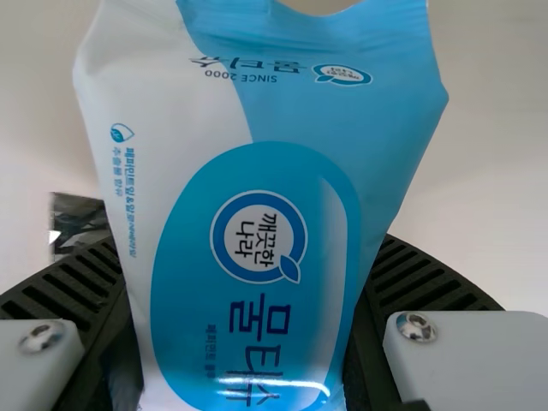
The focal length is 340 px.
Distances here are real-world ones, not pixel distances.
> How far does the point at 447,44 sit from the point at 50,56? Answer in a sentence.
The actual distance between the point at 50,56 and the point at 447,44 is close to 15.3 cm.
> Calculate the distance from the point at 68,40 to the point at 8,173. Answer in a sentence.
Measured point to point, the point at 68,40 and the point at 8,173 are 6.0 cm apart.
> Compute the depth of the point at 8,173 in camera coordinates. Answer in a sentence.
The point at 8,173 has a depth from the camera of 13.6 cm.
